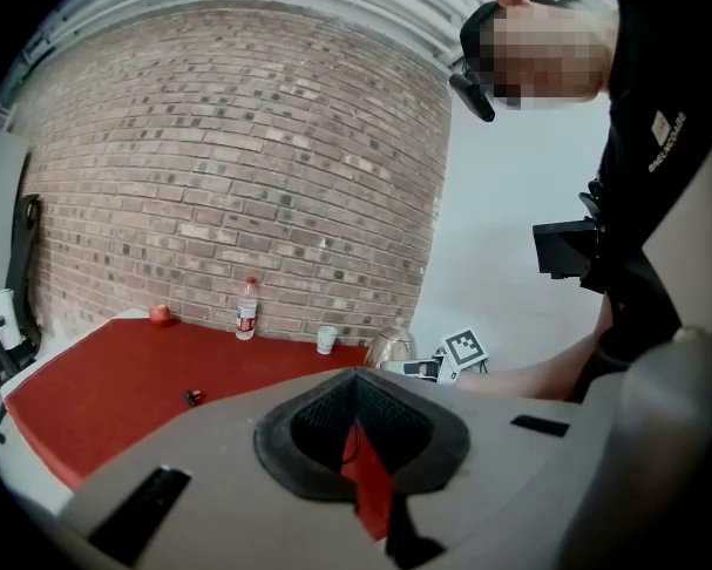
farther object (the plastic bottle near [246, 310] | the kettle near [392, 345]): plastic bottle
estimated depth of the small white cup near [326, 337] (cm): 60.6
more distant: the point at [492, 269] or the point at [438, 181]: point at [438, 181]
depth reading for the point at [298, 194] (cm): 57.0
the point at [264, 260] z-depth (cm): 57.6
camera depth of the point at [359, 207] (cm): 66.0
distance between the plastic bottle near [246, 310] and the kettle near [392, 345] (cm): 46.7
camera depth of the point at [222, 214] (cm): 49.0
